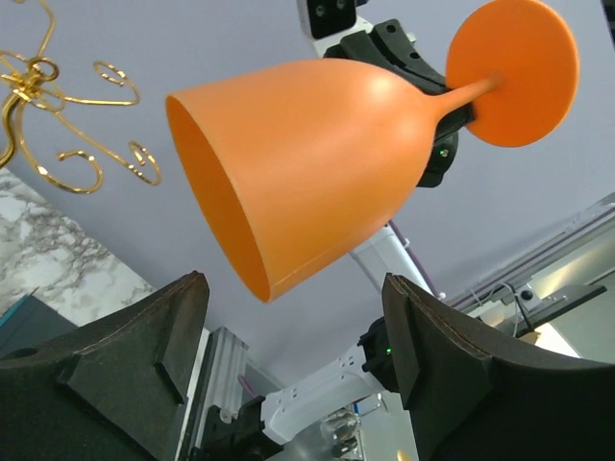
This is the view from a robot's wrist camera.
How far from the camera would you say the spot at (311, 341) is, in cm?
92.8 cm

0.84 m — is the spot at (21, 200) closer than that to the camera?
yes

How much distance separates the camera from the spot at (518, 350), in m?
0.074 m

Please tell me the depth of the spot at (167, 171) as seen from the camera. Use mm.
706 mm

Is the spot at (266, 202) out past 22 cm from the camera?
no

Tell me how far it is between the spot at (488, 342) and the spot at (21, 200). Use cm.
77.4 cm

